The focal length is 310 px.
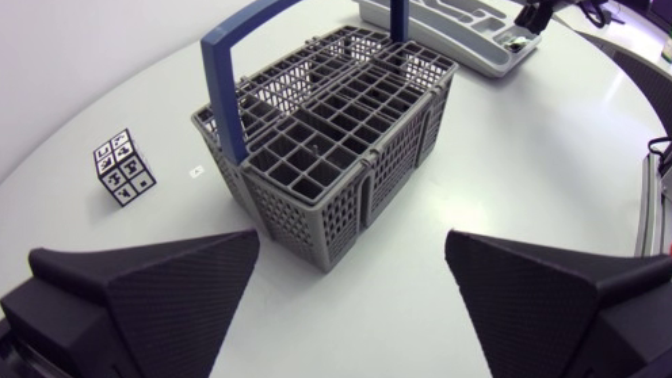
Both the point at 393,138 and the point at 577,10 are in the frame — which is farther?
the point at 577,10

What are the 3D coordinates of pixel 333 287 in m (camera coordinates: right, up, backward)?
(-0.002, -0.090, -0.270)

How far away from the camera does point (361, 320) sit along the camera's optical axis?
251mm

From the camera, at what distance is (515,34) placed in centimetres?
55.4

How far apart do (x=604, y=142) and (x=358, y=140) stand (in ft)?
1.49

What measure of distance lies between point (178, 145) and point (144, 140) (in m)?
0.07

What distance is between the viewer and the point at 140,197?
335 millimetres

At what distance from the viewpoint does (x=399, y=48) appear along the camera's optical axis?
0.29 meters

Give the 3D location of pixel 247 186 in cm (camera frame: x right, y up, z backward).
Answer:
(-6.6, 0.1, -22.2)

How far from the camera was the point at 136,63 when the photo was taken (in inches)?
20.44

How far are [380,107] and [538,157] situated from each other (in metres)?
0.27

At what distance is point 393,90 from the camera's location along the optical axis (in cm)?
25.2

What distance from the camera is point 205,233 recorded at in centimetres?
30.6

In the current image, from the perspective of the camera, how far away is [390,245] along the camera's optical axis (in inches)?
11.50

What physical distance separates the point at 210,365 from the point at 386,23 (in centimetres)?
62.0

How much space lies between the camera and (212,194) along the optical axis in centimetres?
33.6

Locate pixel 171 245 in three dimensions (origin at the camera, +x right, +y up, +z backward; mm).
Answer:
(-42, -15, -70)

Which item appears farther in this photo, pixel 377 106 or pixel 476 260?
pixel 377 106

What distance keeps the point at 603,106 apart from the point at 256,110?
62.5 cm

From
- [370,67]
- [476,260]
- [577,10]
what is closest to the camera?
[476,260]

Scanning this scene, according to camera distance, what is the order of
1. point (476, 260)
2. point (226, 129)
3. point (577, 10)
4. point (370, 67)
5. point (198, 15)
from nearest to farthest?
point (476, 260) → point (226, 129) → point (370, 67) → point (198, 15) → point (577, 10)

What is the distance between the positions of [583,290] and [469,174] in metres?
0.32

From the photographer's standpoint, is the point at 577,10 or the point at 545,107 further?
the point at 577,10
